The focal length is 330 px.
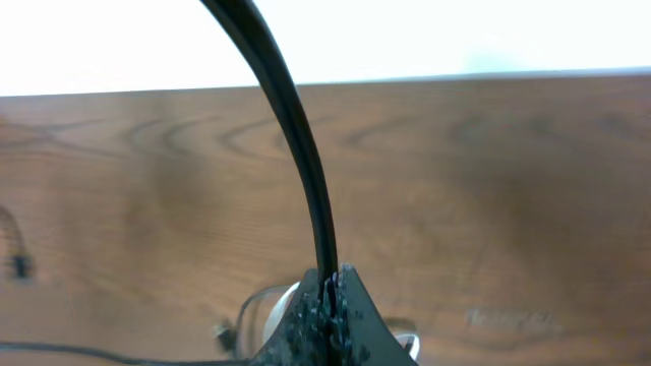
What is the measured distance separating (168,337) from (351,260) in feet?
0.789

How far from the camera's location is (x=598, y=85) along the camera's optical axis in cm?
39.6

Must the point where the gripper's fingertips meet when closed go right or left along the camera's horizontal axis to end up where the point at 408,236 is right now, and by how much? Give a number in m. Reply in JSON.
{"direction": "right", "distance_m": 0.098}

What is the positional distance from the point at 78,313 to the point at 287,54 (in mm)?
455

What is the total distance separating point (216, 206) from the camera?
0.458 metres

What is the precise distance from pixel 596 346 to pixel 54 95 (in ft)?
3.094

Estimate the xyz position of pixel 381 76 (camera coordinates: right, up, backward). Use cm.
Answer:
(8.6, 15.2, -47.8)

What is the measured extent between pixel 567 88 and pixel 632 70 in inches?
2.86

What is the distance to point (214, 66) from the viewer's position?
518 mm

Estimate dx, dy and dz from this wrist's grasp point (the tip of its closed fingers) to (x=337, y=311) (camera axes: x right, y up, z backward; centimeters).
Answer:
(0.3, 0.6, 2.1)

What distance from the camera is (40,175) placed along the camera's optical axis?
57.9 centimetres

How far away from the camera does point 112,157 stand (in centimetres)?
55.2

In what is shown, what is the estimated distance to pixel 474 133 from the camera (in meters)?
0.410

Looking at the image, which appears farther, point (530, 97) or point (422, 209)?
point (530, 97)

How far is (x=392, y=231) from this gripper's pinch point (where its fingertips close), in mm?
301

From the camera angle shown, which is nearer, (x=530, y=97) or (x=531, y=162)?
(x=531, y=162)

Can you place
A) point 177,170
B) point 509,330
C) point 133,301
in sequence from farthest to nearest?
point 177,170 > point 133,301 > point 509,330

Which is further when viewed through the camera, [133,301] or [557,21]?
[133,301]

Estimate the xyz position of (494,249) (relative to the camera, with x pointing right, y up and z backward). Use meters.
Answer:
(0.183, -0.072, -0.348)

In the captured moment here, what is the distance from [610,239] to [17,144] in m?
0.938

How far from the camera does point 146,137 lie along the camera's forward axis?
551 mm

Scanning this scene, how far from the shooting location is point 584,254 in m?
0.326

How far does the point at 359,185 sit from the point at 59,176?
0.522m

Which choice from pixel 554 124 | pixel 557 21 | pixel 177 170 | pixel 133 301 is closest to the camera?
pixel 557 21

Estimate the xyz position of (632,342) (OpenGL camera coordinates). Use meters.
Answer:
(0.273, -0.142, -0.290)

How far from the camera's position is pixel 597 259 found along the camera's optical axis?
321 millimetres

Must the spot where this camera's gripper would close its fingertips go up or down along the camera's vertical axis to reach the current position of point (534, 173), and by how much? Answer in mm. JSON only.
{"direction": "up", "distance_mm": 44}
